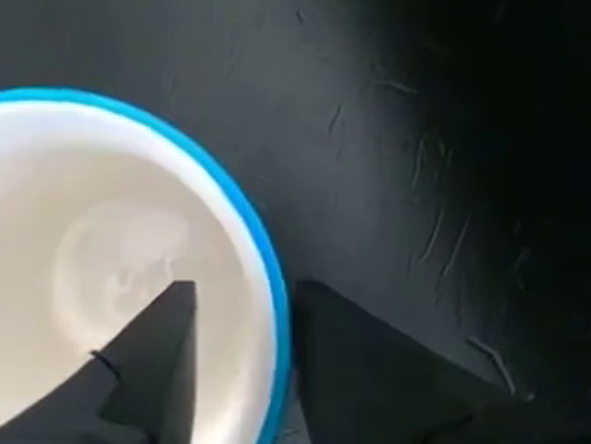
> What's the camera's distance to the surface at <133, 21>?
approx. 200 millimetres
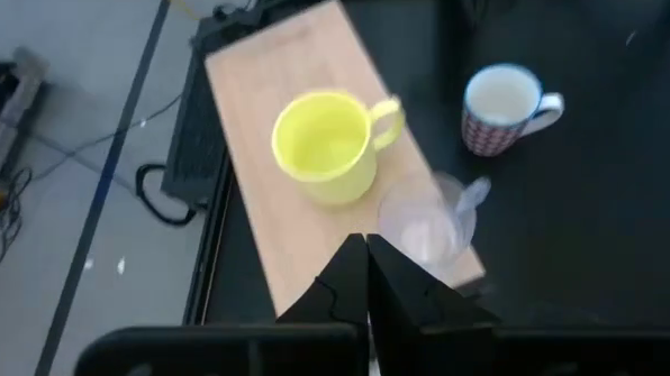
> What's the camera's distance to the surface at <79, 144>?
approx. 1816 millimetres
